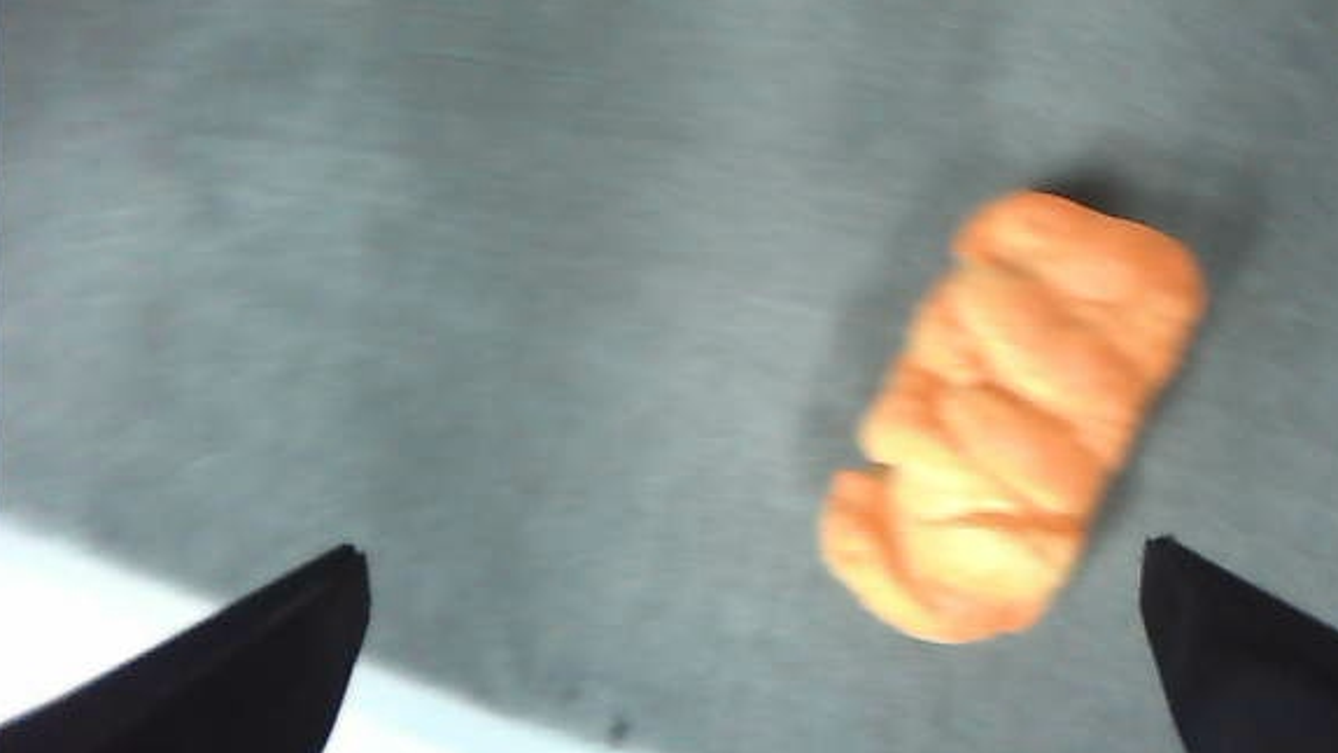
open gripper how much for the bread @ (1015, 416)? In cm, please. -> 5.6 cm.
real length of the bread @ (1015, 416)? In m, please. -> 0.105 m.
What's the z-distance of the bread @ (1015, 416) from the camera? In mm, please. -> 231 mm.
